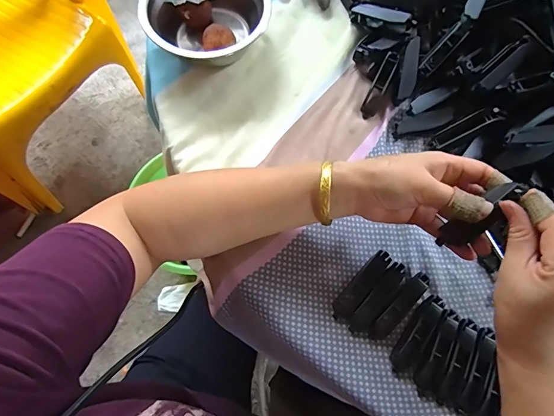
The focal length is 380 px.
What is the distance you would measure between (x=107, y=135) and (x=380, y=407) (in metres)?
1.292

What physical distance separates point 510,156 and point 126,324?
1.094m

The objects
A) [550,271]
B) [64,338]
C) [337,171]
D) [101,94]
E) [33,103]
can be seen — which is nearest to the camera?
[550,271]

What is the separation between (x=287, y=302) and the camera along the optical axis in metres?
0.352

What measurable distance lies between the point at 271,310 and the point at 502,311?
0.615ft

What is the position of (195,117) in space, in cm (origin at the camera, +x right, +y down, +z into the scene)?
(-8.8, -9.9, 42.1)

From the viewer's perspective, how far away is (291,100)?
1.416ft

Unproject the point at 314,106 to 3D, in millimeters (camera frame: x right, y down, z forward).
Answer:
(41, -111, 414)

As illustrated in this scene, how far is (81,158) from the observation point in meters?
1.289

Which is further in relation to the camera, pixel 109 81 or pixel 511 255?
pixel 109 81

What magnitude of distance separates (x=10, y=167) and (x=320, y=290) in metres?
1.004

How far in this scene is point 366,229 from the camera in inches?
14.88

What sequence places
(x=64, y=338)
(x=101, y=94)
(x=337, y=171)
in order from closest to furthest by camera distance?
(x=64, y=338), (x=337, y=171), (x=101, y=94)

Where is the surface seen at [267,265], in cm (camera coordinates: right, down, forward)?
(-0.8, 5.4, 36.2)

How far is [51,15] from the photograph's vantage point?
1.032m

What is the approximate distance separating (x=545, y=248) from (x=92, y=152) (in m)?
1.333

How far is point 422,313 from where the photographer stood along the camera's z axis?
1.118 ft

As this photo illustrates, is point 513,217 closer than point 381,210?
Yes

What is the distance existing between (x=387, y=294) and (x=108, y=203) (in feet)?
0.873

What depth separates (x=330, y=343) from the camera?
1.118 ft

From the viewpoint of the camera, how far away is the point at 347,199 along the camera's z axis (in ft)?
1.026

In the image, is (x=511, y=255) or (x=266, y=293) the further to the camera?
(x=266, y=293)

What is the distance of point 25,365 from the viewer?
0.741 feet
